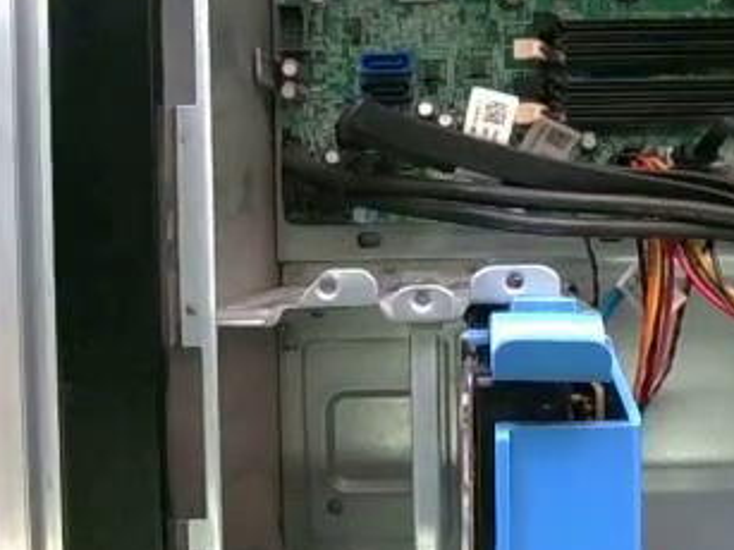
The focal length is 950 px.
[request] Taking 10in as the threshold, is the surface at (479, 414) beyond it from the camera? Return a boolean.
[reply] false
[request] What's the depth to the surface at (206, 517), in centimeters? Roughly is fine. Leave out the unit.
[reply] 18
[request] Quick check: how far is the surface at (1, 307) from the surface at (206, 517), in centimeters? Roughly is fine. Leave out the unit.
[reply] 21
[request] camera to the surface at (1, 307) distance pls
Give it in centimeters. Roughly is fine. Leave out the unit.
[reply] 36
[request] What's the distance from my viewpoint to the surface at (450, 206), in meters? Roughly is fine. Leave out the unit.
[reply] 0.26
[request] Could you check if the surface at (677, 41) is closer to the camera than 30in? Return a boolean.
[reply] true
